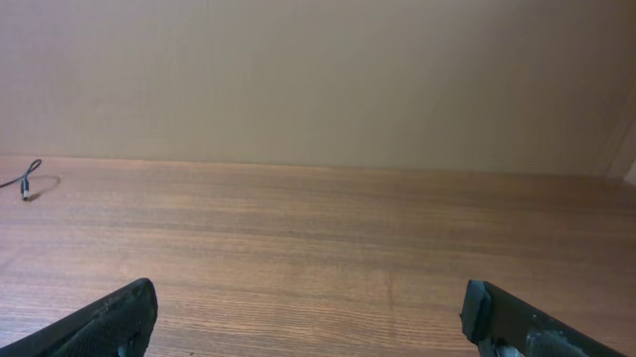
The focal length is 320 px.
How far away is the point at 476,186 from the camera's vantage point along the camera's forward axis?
56.7 centimetres

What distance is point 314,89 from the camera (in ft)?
1.877

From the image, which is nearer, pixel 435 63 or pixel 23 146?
pixel 435 63

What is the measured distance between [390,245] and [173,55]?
48.1 cm

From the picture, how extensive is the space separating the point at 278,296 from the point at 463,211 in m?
0.314

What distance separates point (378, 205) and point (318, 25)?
0.308 metres

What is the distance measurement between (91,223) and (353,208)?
0.377 m

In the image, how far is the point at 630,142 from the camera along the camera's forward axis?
1.867ft

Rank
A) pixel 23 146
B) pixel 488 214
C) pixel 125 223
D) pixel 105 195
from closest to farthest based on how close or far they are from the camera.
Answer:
pixel 125 223 → pixel 488 214 → pixel 105 195 → pixel 23 146

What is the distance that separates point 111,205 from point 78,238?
8.4cm

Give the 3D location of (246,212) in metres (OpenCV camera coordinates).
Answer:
(-0.106, 0.050, 0.479)

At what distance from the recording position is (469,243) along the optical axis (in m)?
0.421

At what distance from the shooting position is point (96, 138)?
641 millimetres

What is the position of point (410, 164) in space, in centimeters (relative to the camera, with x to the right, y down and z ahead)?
(17.8, -2.7, 62.3)

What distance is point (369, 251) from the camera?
40.5 cm

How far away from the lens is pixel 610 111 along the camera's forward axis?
0.555m

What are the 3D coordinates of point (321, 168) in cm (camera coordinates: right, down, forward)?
(0.8, -1.9, 62.3)

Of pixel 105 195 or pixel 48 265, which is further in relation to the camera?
pixel 105 195

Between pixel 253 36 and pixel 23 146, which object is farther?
pixel 23 146

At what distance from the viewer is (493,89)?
0.552 metres

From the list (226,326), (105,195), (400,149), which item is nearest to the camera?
(226,326)

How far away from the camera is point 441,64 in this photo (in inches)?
21.26

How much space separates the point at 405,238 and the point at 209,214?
0.281 meters
